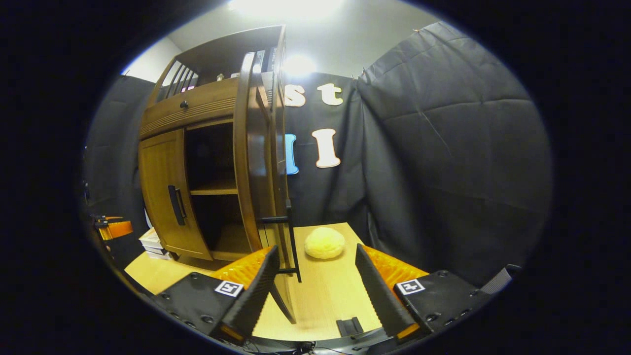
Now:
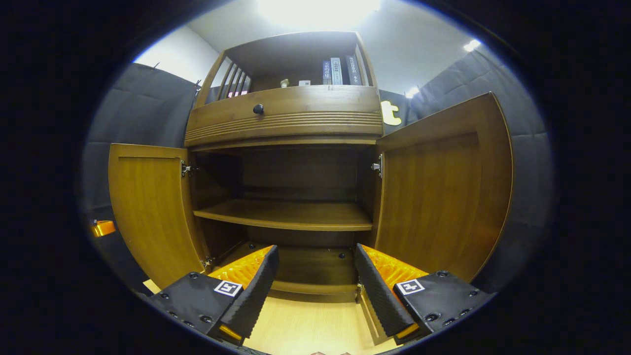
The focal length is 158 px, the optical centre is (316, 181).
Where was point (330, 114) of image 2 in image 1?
[230, 99]
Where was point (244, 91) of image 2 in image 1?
[191, 86]
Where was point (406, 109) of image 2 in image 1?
[350, 90]
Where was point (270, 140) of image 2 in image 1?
[191, 125]
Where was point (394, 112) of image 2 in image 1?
[337, 93]
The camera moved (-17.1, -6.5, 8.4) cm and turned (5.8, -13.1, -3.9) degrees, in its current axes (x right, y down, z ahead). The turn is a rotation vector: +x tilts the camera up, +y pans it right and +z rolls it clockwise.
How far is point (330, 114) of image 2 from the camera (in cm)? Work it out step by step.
Same point in image 1: (230, 99)
Lens distortion: too large to triangulate
Depth by eye ≈ 32.7 cm
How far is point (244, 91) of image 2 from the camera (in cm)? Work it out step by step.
Same point in image 1: (191, 86)
Lens distortion: too large to triangulate
Depth by eye ≈ 70.9 cm
